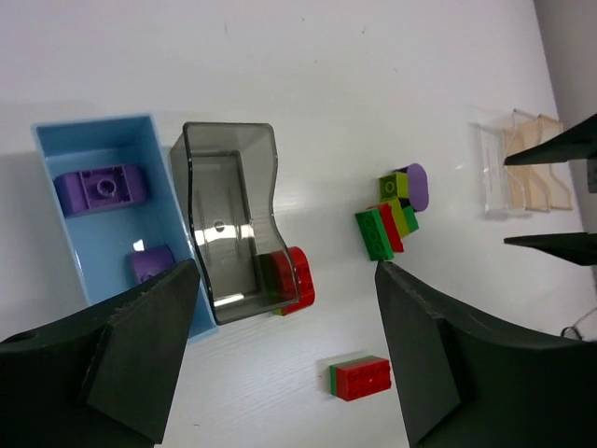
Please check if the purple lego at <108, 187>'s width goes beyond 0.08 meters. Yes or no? No.
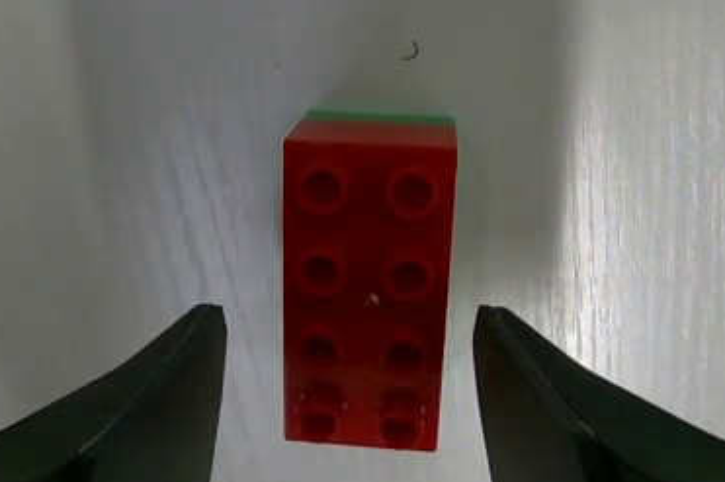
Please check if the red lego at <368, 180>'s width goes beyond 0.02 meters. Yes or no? Yes.
